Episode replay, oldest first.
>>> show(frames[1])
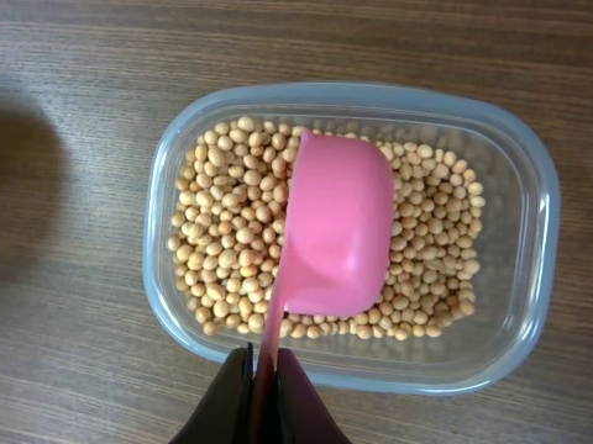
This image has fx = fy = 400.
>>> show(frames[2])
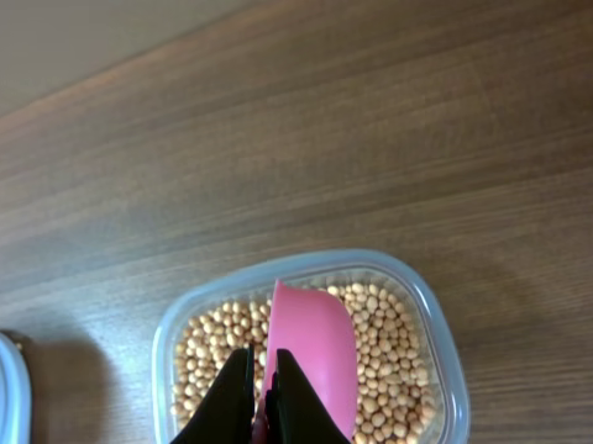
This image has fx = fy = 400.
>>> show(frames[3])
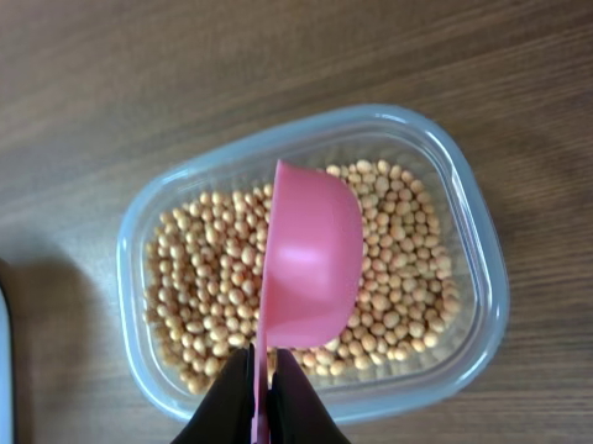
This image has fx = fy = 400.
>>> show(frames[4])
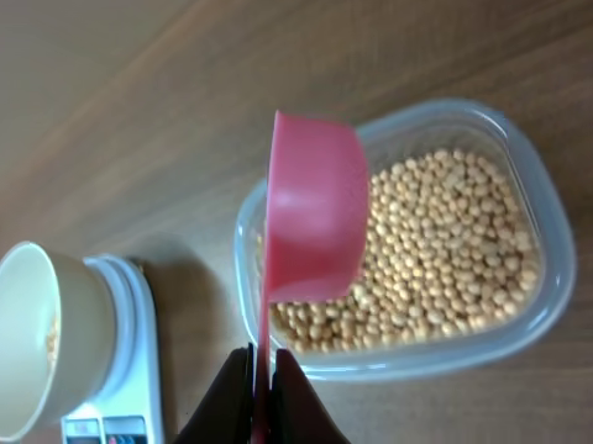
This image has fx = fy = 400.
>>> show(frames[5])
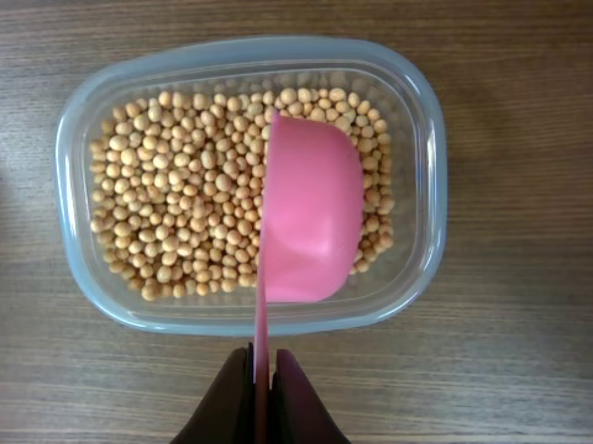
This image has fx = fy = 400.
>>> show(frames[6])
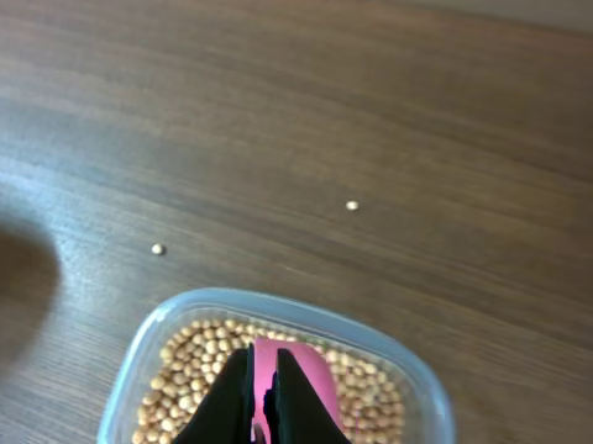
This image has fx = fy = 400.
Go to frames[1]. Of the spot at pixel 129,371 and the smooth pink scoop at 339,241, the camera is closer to the smooth pink scoop at 339,241.
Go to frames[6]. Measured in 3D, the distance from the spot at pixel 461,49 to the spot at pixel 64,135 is 33.5 cm.
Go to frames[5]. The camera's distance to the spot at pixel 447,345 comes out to 24.7 cm.
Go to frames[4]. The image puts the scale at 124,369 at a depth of 34.7 cm.
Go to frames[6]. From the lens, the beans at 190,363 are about 20.7 cm away.
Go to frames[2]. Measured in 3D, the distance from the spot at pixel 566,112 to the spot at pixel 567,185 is 5.3 cm.
